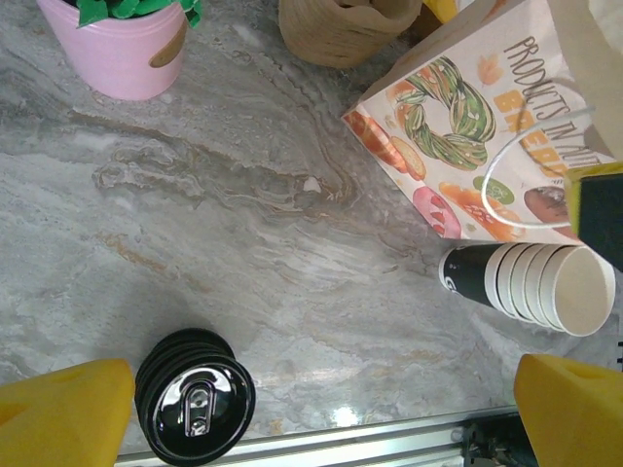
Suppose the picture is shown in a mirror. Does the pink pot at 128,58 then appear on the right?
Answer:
Yes
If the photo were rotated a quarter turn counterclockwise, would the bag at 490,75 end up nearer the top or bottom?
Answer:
Top
